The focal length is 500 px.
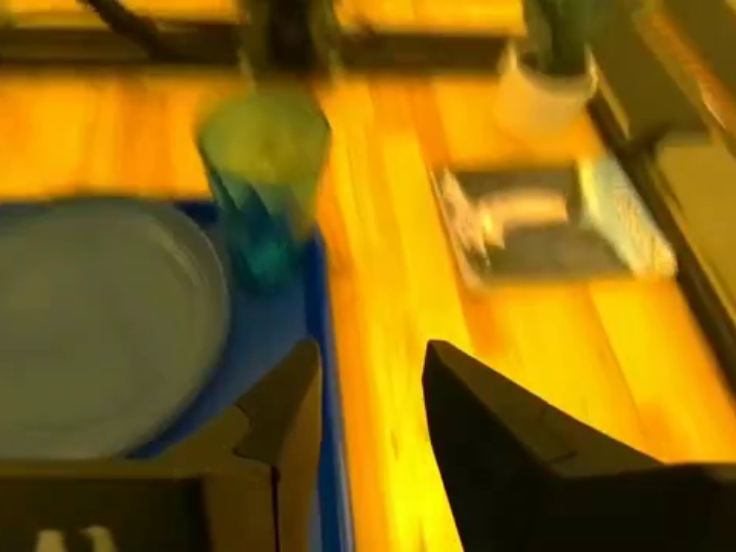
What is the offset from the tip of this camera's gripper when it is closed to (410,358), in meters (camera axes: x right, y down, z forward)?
(0.034, 0.051, 0.318)

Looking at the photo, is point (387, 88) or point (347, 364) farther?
point (387, 88)

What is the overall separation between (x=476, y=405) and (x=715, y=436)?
1.507 feet

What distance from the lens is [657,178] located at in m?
0.58

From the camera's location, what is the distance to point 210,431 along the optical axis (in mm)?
64

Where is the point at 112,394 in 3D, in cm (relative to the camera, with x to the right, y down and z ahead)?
(-19.8, 9.2, 36.7)

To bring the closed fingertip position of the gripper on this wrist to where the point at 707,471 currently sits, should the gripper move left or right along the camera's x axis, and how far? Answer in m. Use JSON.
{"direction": "right", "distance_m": 0.026}

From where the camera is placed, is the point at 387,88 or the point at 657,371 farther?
the point at 387,88

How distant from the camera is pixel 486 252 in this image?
491mm

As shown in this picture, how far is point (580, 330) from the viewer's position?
46.9 centimetres

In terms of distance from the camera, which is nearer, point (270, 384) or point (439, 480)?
point (270, 384)

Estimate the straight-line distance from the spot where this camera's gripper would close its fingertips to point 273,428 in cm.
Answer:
4.6

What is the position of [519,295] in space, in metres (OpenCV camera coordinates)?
(0.140, 0.018, 0.479)

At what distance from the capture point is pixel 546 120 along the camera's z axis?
57.4cm

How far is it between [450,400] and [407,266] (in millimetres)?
388

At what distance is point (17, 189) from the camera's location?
0.46 meters

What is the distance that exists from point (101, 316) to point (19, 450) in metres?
0.12

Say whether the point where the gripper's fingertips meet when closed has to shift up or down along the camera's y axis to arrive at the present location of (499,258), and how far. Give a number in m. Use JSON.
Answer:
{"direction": "up", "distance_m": 0.036}

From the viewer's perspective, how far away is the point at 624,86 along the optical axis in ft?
2.23

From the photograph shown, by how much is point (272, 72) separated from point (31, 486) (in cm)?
62.7

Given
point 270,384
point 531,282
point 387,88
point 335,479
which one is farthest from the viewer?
point 387,88

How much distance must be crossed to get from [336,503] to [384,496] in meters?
0.04

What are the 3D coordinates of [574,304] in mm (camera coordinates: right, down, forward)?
(192, 27, 483)

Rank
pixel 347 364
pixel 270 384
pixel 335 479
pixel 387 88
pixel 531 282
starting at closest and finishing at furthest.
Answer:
pixel 270 384, pixel 335 479, pixel 347 364, pixel 531 282, pixel 387 88

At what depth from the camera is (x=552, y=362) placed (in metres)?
0.45

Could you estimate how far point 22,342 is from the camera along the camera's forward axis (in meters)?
0.38

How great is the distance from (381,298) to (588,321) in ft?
0.63
